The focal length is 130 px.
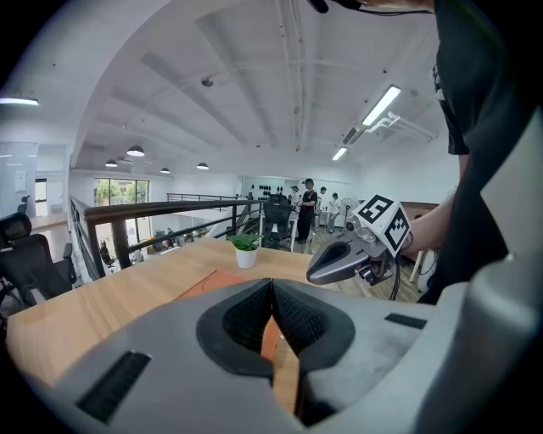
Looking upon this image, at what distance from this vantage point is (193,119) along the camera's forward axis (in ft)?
10.91

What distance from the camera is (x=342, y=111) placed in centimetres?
245.7

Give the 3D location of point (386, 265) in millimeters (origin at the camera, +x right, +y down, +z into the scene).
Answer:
(188, 79, 159)

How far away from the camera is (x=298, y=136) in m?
4.07

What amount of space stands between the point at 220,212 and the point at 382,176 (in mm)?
6233

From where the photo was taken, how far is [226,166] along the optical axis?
558.5 centimetres

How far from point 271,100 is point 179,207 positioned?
3.54 m

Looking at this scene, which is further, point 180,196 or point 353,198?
point 180,196

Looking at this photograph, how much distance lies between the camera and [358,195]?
15.544 feet

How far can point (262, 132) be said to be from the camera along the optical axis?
430.3cm

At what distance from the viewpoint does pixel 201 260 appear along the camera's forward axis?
1.972 ft

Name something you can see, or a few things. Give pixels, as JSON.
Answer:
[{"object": "dark railing", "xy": [170, 213]}]

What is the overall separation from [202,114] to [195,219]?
4122 mm

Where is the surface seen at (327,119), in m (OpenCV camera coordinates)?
(1.613, -2.800, 2.983)

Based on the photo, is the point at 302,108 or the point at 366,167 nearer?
the point at 302,108

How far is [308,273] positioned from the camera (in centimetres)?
20.7

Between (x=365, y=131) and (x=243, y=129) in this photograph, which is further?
(x=243, y=129)

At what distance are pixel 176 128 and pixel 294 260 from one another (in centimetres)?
592.0
